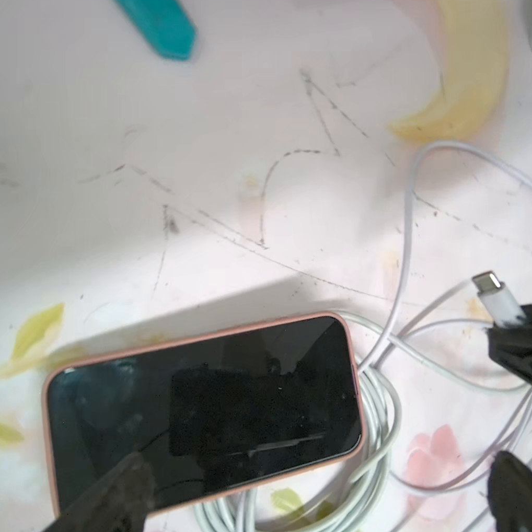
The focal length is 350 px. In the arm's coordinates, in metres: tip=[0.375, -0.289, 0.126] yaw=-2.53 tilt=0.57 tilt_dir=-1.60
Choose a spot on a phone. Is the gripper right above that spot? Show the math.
Phone: at (204, 402)
Going straight down, the gripper lands at: (255, 373)
Gap right in the image ~ -0.025 m
Gap up in the image ~ -0.012 m
Image right, in the arm's axes = (cos(yaw), sin(yaw)) = (cos(-2.53), sin(-2.53)) = (-0.819, -0.574)
Image up, in the arm's axes = (-sin(yaw), cos(yaw)) = (0.574, -0.819)
Move = gap right * image right + gap up * image up = -0.025 * (-0.819, -0.574) + (-0.012) * (0.574, -0.819) = (0.014, 0.024) m
Goal = tip + move = (0.375, -0.289) + (0.014, 0.024) = (0.389, -0.265) m
Length of the move = sqrt(0.014**2 + 0.024**2) = 0.028 m
Lined up (within 0.02 m)? 0.028 >= 0.02, so no
